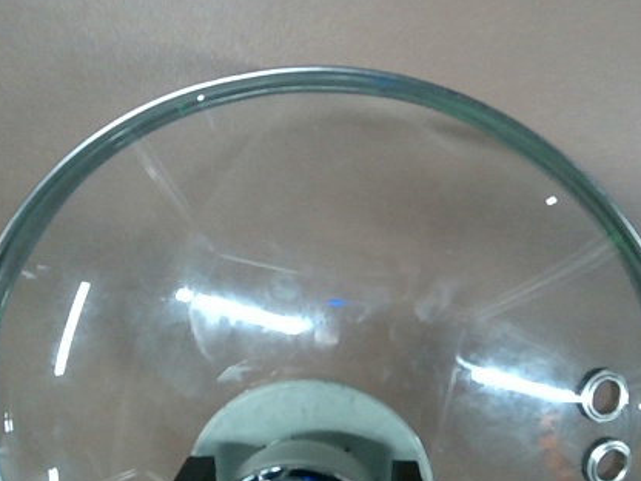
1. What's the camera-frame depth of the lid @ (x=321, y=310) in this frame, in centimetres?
26.6 centimetres
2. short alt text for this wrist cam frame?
Clear glass disc with glare, seen close up
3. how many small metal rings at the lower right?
Two
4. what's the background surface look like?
Plain brownish surface
